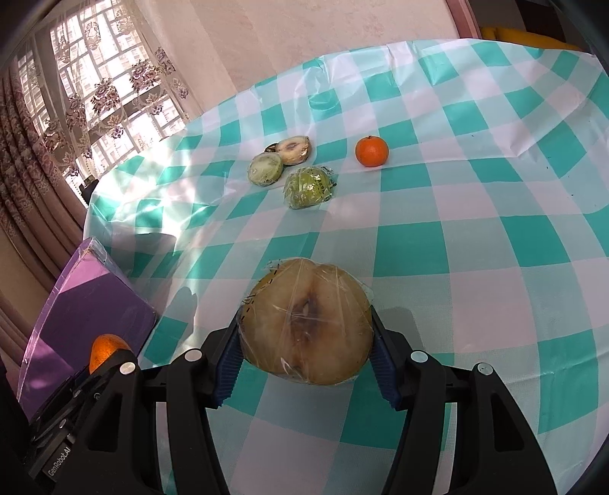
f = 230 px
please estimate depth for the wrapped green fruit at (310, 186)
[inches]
10.0 in.
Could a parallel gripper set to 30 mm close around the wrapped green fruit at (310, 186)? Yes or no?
No.
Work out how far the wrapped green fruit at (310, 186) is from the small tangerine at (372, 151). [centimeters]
9.4 cm.
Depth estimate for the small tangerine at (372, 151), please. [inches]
10.4 in.
